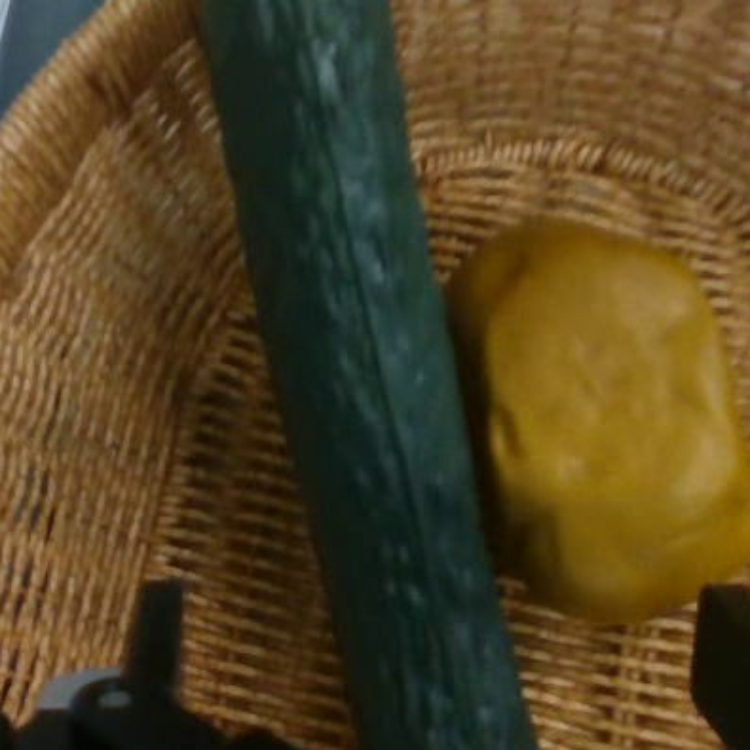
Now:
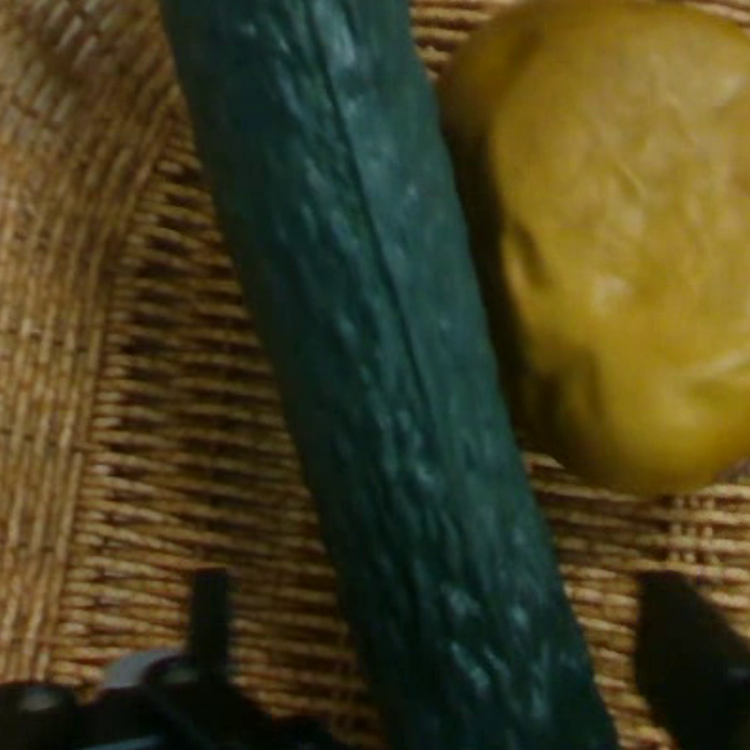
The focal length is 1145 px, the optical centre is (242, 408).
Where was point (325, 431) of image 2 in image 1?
[342, 555]
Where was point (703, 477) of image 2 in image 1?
[641, 614]
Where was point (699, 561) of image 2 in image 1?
[642, 679]
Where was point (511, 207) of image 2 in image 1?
[499, 393]
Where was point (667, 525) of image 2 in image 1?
[619, 647]
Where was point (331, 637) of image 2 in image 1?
[339, 715]
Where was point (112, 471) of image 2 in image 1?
[170, 561]
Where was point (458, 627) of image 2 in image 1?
[435, 719]
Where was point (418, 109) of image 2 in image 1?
[430, 316]
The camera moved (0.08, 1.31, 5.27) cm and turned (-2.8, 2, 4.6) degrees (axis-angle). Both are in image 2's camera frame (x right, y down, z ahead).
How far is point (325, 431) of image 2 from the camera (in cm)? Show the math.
In image 1: (342, 555)
Lens distortion: small
Without the rotation = (342, 555) rotated by (2.8, -2, -4.6) degrees = (311, 491)
Disparity in y = 491 - 431 = 60 px
Pixels from centre = 491 - 408 = 83 px
Depth = (focal length · move down - pixels from centre · move ahead) / disparity = (1145 · 1.31 - 83 · 5.27) / 60 = (1499.95 - 437.41) / 60 = 1062.54 / 60 = 17.7 cm
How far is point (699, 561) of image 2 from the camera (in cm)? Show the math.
In image 1: (642, 679)
Lens distortion: small
Without the rotation = (642, 679) rotated by (2.8, -2, -4.6) degrees = (612, 587)
Disparity in x = 612 - 699 = -87 px
Pixels from centre = 612 - 242 = 370 px
Depth = (focal length · move right - pixels from centre · move ahead) / disparity = (1145 · 0.08 - 370 · 5.27) / (-87) = (91.6 - 1949.9) / (-87) = -1858.3 / (-87) = 21.4 cm
